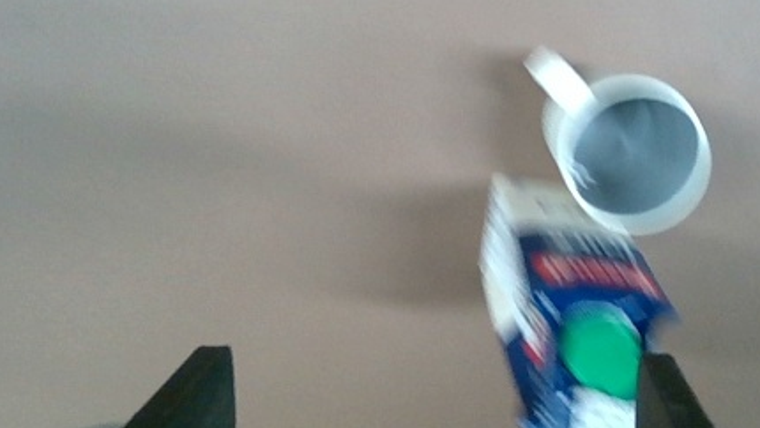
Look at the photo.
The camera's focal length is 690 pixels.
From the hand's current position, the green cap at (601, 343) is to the right.
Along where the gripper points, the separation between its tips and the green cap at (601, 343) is 0.121 m.
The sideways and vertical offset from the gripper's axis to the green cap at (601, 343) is 0.062 m right and 0.038 m down.
